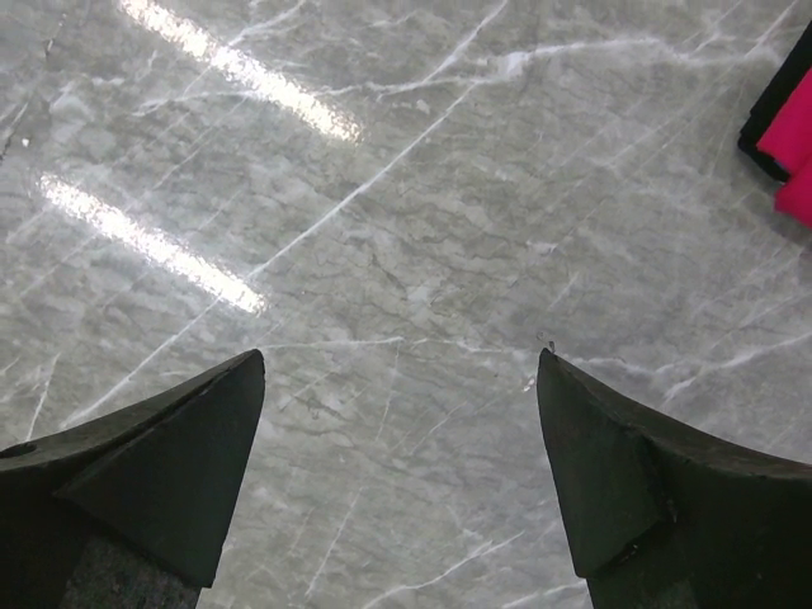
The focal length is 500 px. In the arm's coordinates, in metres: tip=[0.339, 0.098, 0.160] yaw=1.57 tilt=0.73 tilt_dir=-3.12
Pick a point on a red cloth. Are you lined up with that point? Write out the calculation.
Red cloth: pixel (788, 138)
Spot straight below the gripper: (413, 296)
Offset right in the picture ~ 0.188 m
Offset up in the picture ~ 0.085 m
Picture right, in the arm's axes = (cos(yaw), sin(yaw)) = (cos(1.57), sin(1.57)) = (0.001, 1.000)
Picture up, in the arm's axes = (-sin(yaw), cos(yaw)) = (-1.000, 0.001)
Move = offset right * picture right + offset up * picture up = 0.188 * (0.001, 1.000) + 0.085 * (-1.000, 0.001) = (-0.085, 0.188) m
New position = tip + move = (0.339, 0.098) + (-0.085, 0.188) = (0.254, 0.286) m
Distance to move = sqrt((-0.085)**2 + 0.188**2) = 0.206 m
Lined up (within 0.02 m)? 0.206 >= 0.02, so no
